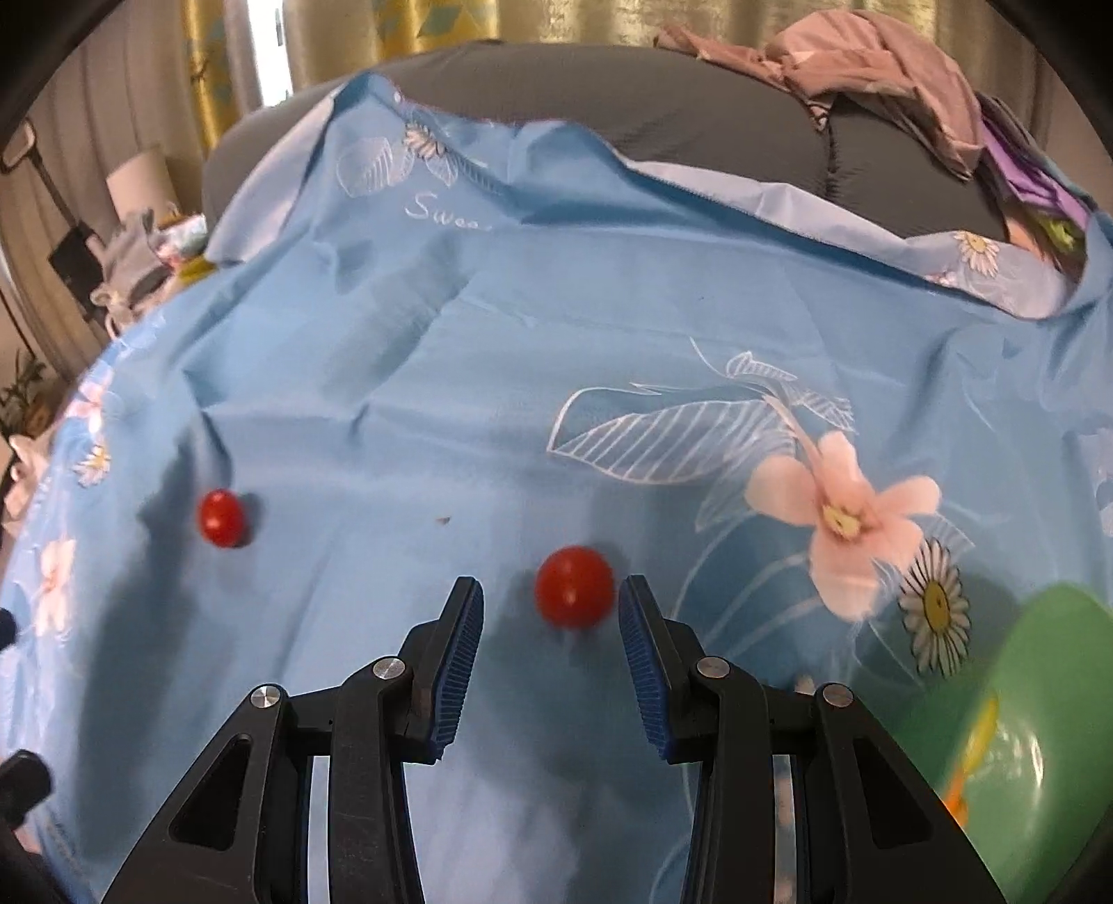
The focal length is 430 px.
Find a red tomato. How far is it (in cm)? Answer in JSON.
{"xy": [574, 588], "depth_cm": 13.5}
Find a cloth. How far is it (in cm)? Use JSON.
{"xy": [492, 346], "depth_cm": 21.6}
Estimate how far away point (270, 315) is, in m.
0.266
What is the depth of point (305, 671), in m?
0.134
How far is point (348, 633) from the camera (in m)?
0.145
